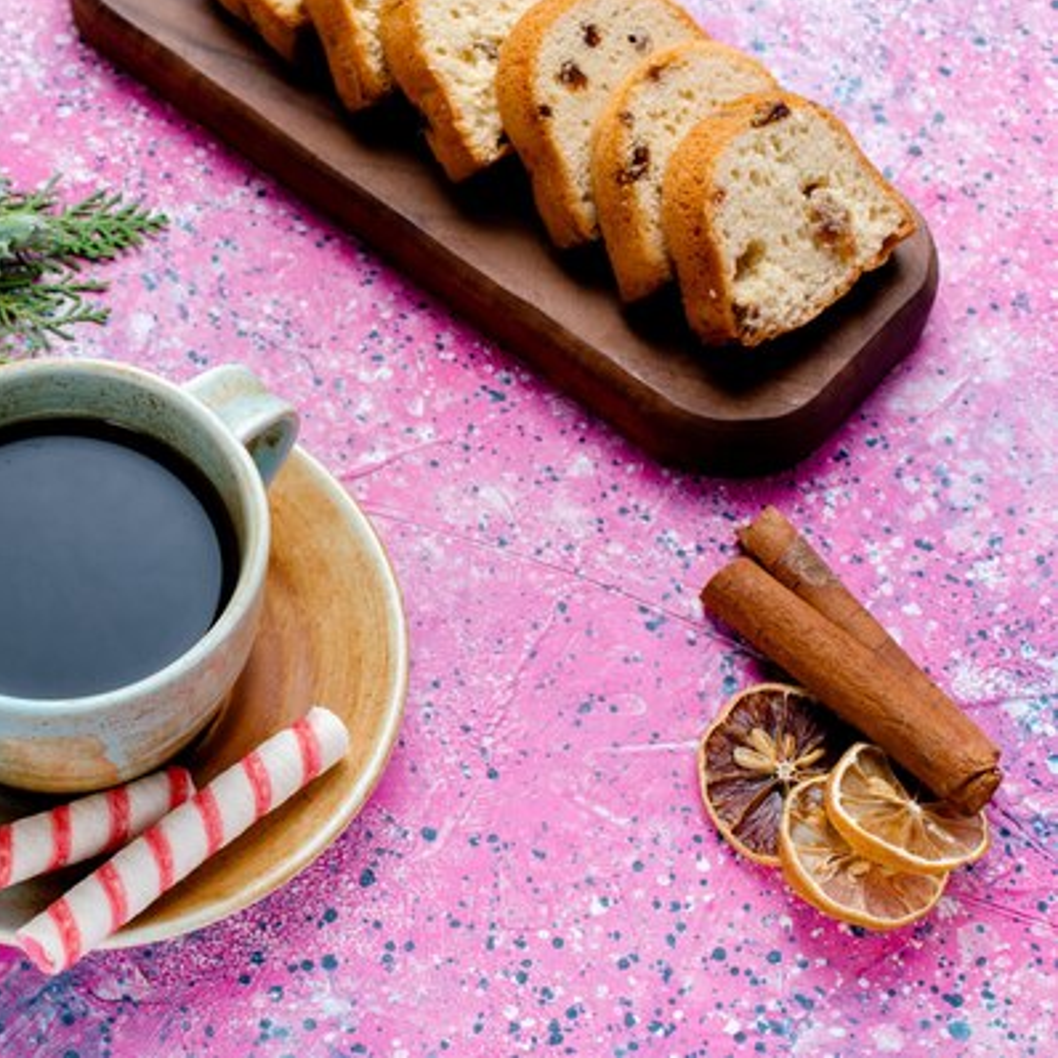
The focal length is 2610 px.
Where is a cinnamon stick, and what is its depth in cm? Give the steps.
Pixel: (859, 684)
Opposite edges: (713, 575), (992, 788)
Apparent span = sqrt((992 - 713)^2 + (788 - 575)^2) = 351 px
Actual span: about 8.3 cm
Depth = focal length * actual span / apparent span = 2610 * 8.3 / 351 = 61.7 cm
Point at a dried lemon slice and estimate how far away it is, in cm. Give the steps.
Pixel: (764, 761)
Opposite edges: (727, 838), (798, 689)
Apparent span = sqrt((798 - 727)^2 + (838 - 689)^2) = 165 px
Actual span: about 3.9 cm
Depth = focal length * actual span / apparent span = 2610 * 3.9 / 165 = 61.7 cm
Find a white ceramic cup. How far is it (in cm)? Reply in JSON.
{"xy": [110, 716], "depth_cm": 51.9}
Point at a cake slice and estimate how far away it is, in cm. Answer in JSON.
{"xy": [578, 83], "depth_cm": 67.3}
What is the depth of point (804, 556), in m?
0.64
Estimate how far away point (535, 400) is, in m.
0.68
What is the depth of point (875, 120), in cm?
73.3
